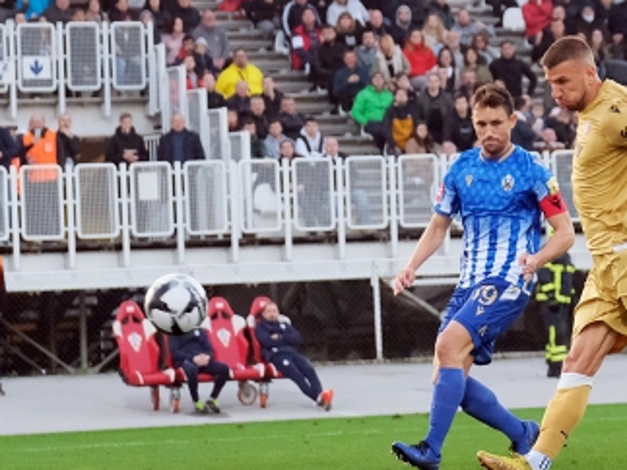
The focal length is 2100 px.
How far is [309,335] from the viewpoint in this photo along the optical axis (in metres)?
27.1

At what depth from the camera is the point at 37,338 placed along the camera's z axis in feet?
87.4

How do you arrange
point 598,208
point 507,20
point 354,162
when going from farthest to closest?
point 507,20, point 354,162, point 598,208

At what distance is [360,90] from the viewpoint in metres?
28.7

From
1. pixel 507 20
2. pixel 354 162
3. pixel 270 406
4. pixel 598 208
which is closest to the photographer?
pixel 598 208

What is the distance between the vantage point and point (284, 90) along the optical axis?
30161 millimetres

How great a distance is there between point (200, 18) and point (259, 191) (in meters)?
4.48

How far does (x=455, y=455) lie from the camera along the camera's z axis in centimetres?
1321

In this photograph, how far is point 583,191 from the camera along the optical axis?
34.6ft

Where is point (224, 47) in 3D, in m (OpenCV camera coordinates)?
(-1.23, -2.59, 29.21)

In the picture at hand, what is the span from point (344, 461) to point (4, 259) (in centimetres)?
1278

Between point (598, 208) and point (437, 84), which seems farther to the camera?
point (437, 84)

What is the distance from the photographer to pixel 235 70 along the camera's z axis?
28.3m

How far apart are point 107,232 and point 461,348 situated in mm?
14678

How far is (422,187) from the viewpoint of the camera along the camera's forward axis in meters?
26.2

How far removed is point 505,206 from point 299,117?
54.5 feet

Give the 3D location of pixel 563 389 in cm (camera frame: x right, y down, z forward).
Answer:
(123, 76, 1030)

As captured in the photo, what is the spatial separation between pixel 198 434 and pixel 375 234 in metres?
8.86

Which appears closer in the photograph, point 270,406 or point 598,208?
point 598,208

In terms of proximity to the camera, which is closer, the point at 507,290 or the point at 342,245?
the point at 507,290

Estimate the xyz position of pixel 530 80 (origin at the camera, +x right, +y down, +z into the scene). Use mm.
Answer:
(2998, -2134, 28898)

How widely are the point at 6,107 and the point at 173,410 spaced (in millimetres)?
7879

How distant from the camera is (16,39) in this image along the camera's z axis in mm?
27476
